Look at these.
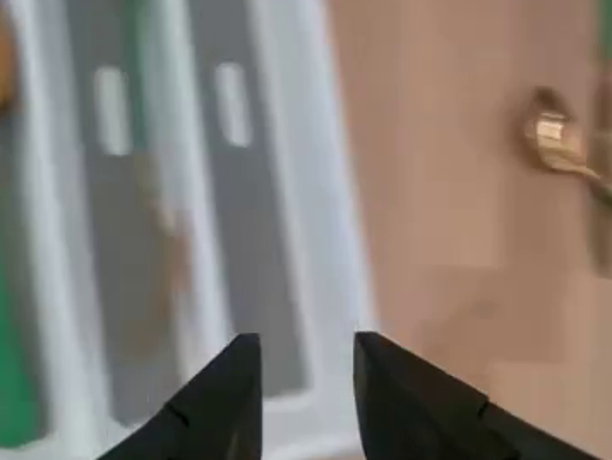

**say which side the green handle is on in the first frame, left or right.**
Left.

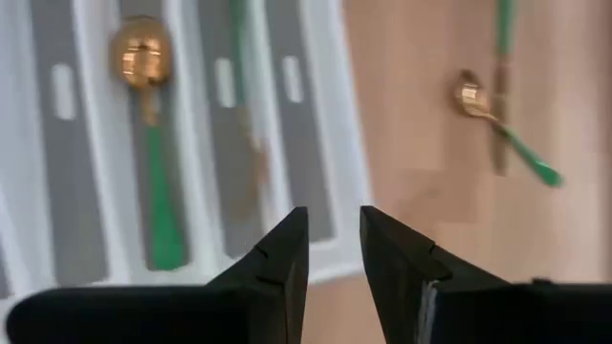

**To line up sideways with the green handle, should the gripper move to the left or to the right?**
Left.

